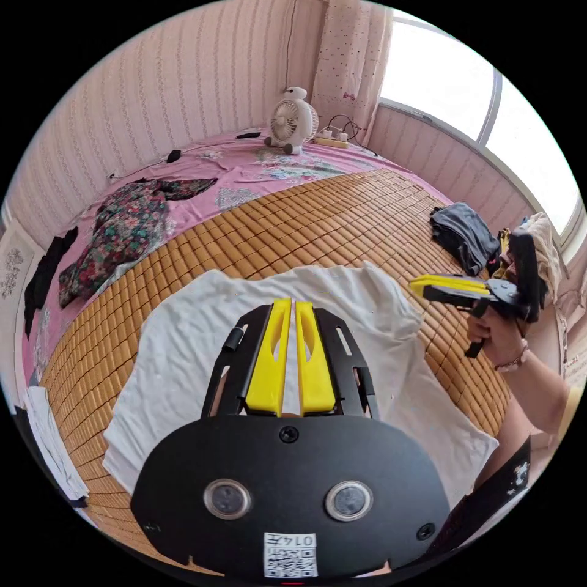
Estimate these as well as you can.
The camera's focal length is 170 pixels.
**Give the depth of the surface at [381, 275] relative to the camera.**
26.9 centimetres.

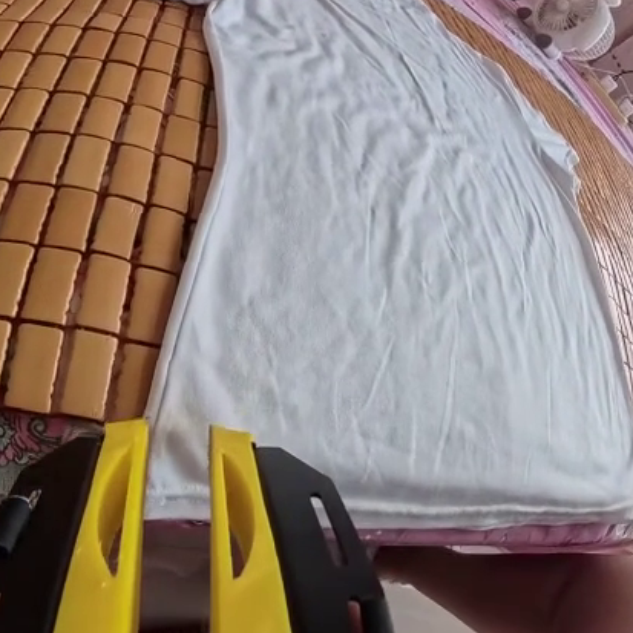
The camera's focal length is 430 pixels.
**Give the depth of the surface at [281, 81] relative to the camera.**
30.3 centimetres.

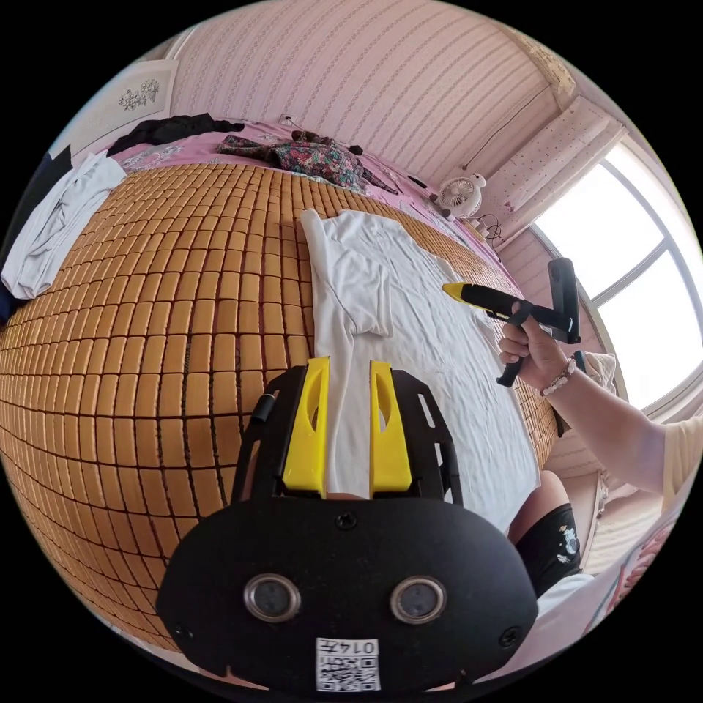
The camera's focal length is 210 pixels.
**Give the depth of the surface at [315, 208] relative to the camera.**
32.5 centimetres.

